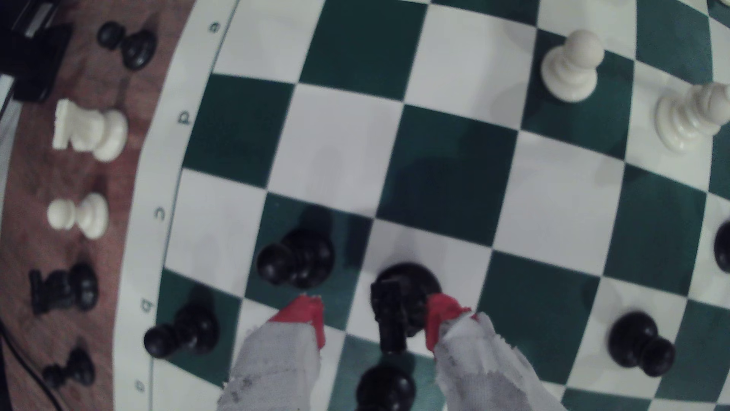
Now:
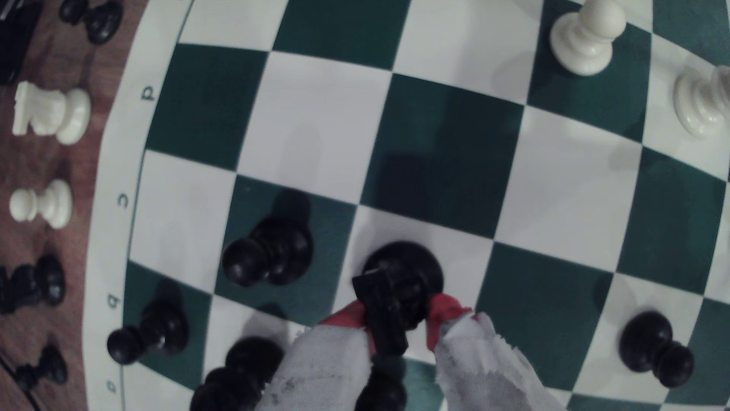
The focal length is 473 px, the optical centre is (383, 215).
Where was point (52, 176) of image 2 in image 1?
[88, 190]
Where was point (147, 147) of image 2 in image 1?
[184, 166]
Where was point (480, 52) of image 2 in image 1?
[479, 84]
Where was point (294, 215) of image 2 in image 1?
[318, 228]
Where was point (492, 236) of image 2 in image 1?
[490, 245]
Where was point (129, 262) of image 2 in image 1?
[164, 269]
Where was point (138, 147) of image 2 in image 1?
[175, 166]
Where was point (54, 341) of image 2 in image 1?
[83, 344]
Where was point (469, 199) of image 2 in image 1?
[470, 213]
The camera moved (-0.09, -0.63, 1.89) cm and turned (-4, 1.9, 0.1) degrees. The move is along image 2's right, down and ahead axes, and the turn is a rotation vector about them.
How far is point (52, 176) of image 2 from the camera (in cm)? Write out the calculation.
In image 1: (88, 190)
Lens distortion: too large to triangulate
Depth ≈ 14.5 cm
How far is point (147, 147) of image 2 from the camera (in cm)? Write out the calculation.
In image 1: (184, 166)
Lens distortion: too large to triangulate
Depth ≈ 13.6 cm
